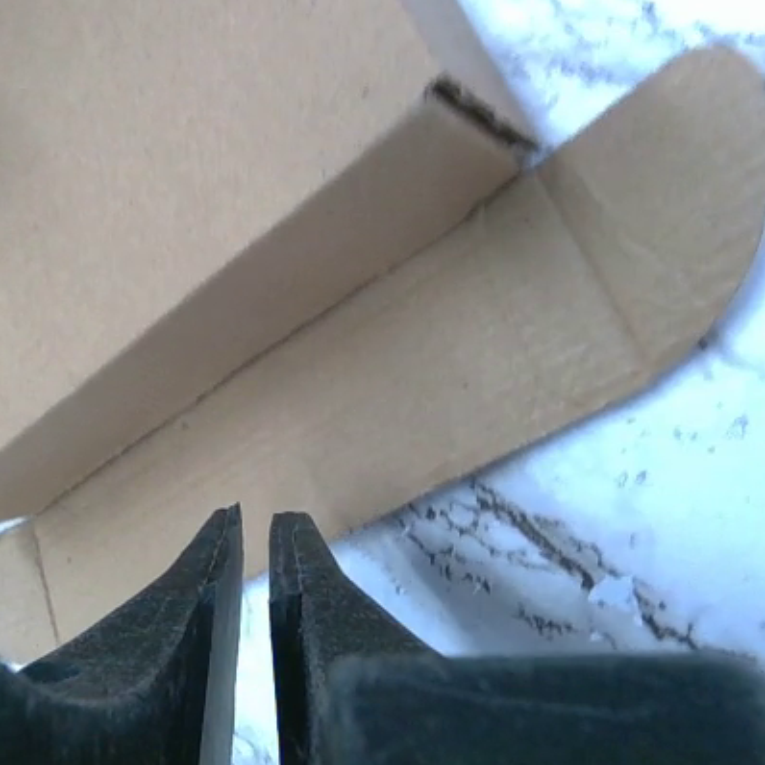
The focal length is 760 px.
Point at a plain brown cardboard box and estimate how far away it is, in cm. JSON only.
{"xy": [592, 271], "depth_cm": 14.3}
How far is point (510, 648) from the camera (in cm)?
16.1
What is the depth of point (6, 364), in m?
0.156
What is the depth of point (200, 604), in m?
0.095
